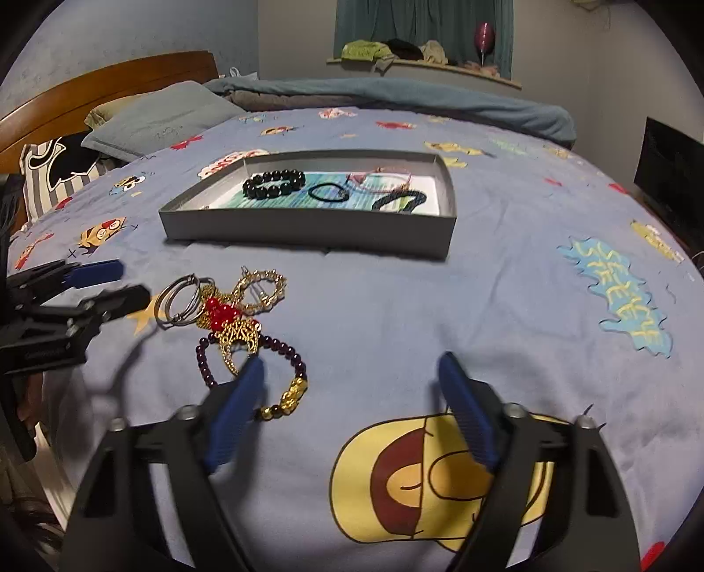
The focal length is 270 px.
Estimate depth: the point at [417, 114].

89.2 centimeters.

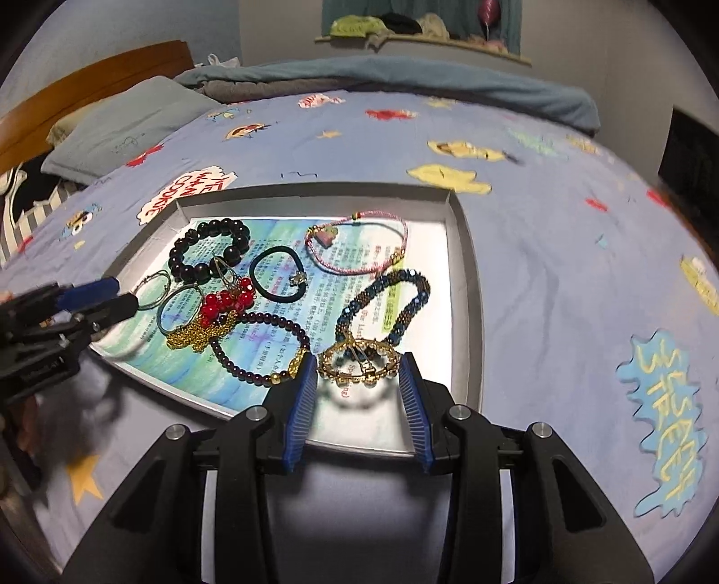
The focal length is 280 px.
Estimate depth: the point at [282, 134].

47.2 centimeters.

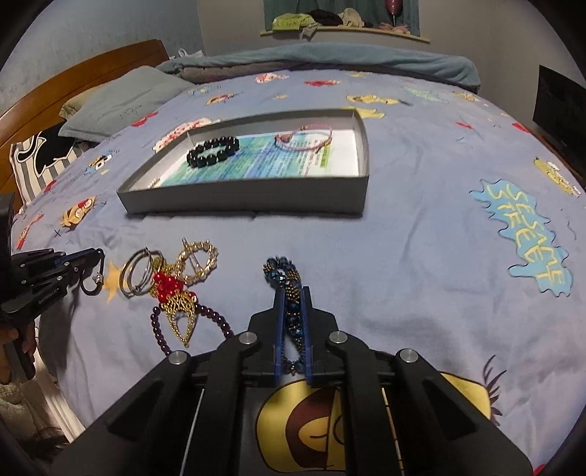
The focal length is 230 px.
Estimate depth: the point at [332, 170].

22.5 centimeters.

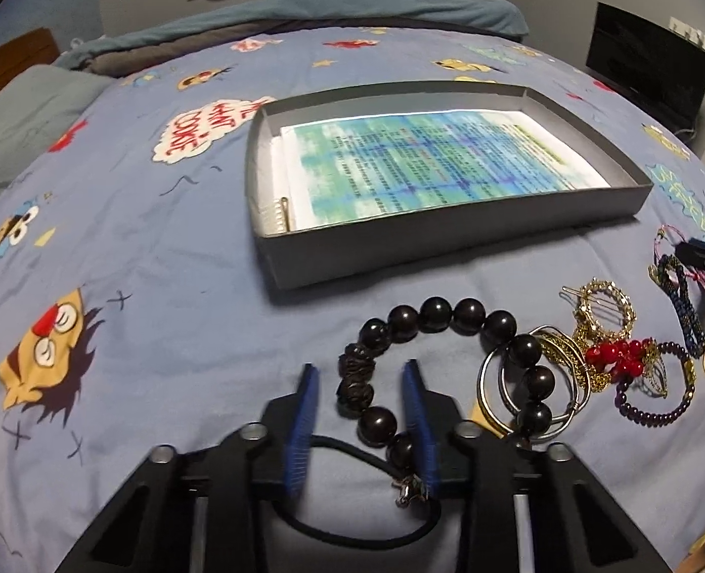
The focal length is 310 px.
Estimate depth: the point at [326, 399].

11.6 centimeters.

